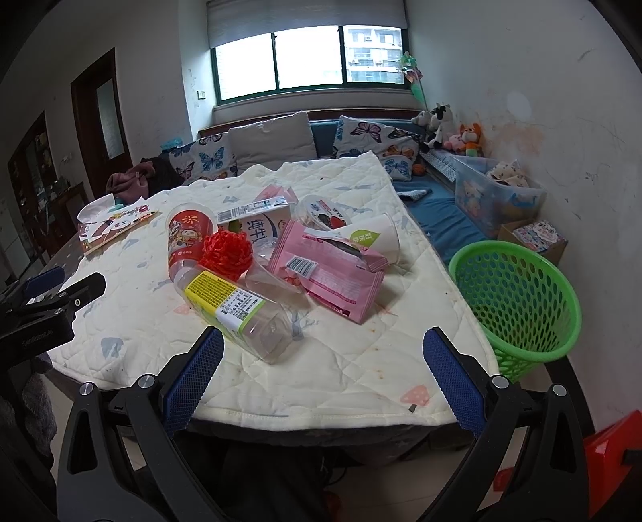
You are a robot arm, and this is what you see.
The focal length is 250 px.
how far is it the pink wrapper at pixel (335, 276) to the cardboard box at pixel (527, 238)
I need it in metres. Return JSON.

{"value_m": 0.909}

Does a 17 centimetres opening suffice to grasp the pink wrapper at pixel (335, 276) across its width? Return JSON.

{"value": true}

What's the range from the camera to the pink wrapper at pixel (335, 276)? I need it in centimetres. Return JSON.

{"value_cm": 25.5}

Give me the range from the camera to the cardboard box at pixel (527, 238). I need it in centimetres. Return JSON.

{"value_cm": 71.5}

